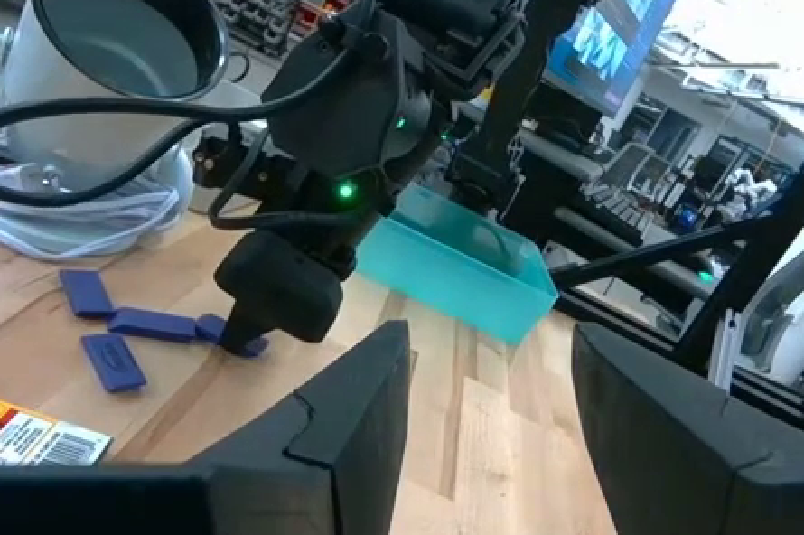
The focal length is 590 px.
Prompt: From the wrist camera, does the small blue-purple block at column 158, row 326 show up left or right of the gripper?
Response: Left, judging by the image.

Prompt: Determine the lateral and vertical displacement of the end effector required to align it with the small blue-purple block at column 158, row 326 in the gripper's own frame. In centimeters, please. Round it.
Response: The gripper should go 17 cm to the left and 10 cm down.

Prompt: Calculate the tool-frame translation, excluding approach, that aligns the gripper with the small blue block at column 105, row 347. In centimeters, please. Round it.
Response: To line the gripper up with the small blue block at column 105, row 347 in its own frame, it should move 18 cm to the left and 10 cm down.

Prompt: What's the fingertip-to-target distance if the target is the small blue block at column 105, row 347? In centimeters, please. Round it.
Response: I'd put it at 27 cm.

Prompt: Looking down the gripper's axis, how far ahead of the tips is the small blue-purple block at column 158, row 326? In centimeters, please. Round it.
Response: It's 20 cm.

